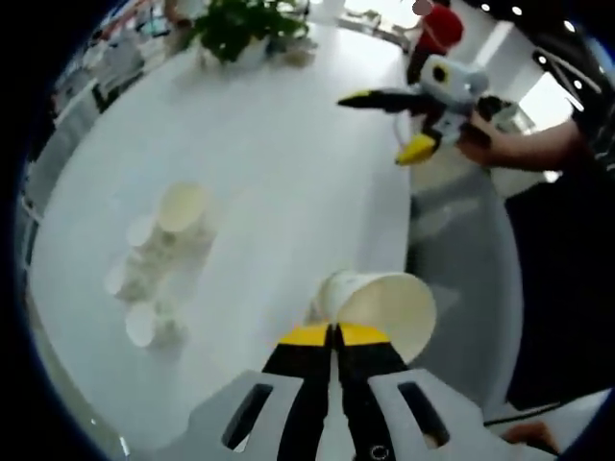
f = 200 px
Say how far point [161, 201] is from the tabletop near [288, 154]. approx. 9.7 inches
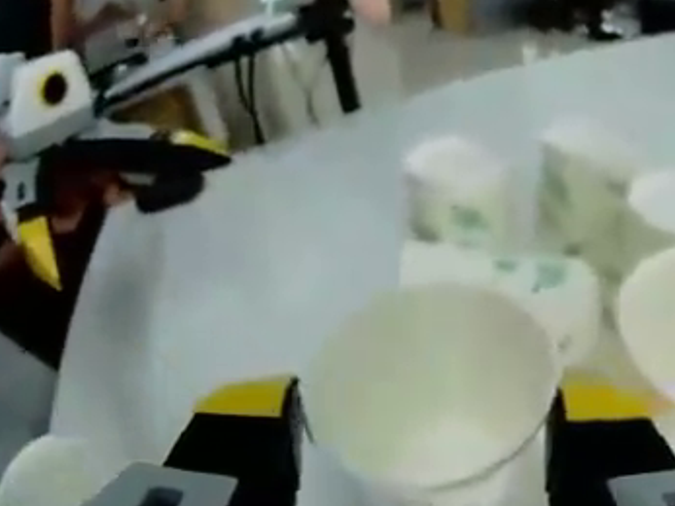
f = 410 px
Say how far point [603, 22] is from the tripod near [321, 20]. approx. 181.5 inches
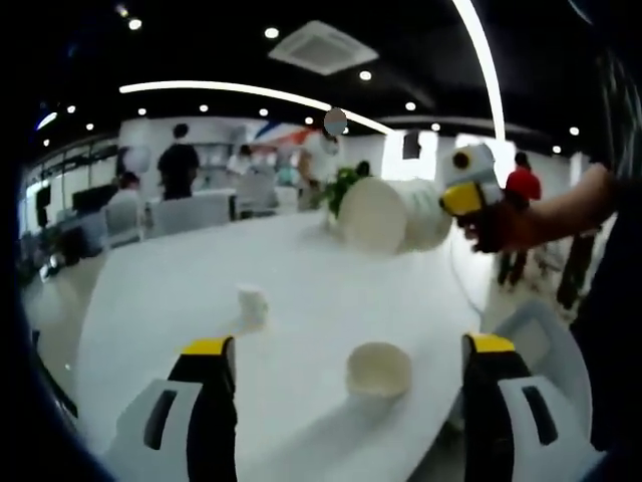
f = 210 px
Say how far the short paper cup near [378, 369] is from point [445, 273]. approx. 22.6 inches
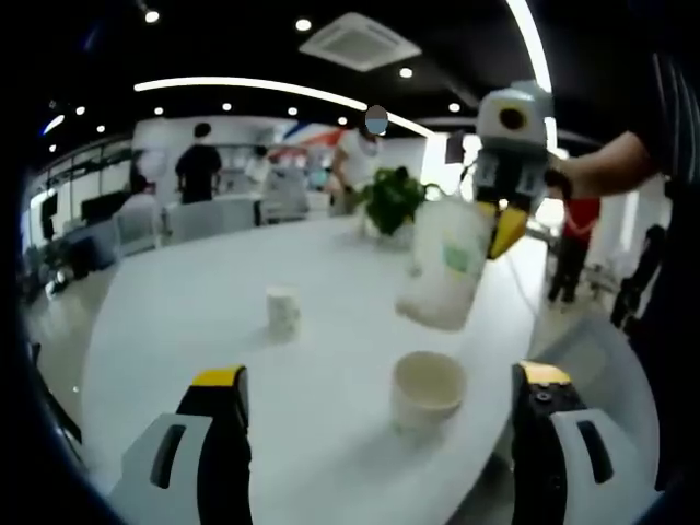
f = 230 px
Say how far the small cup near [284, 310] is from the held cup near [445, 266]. approx. 11.3 inches
